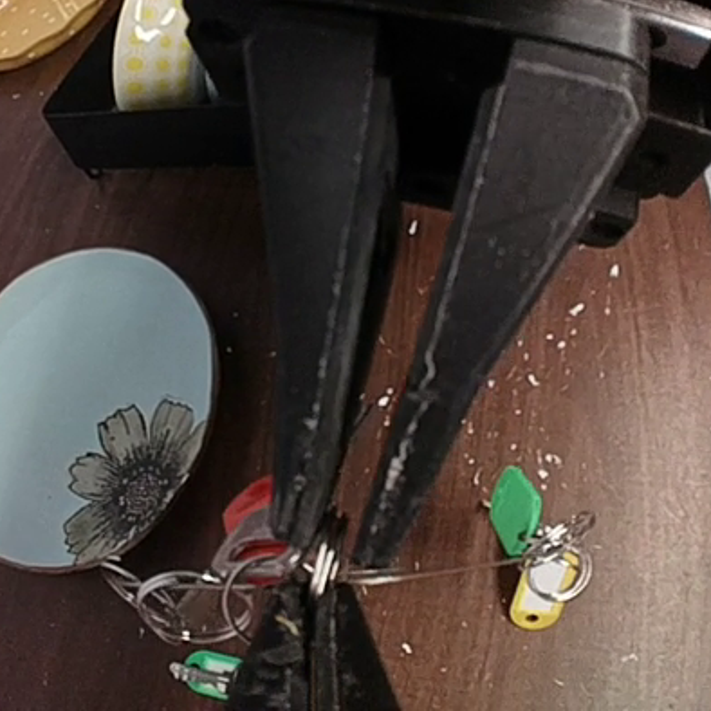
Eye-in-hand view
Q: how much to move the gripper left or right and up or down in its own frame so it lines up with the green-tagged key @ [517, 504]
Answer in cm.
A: right: 9.0; down: 10.2
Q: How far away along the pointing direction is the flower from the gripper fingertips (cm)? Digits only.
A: 16.5
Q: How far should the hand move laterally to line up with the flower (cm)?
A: left: 9.7
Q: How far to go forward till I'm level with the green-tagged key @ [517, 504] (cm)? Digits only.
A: 12.6
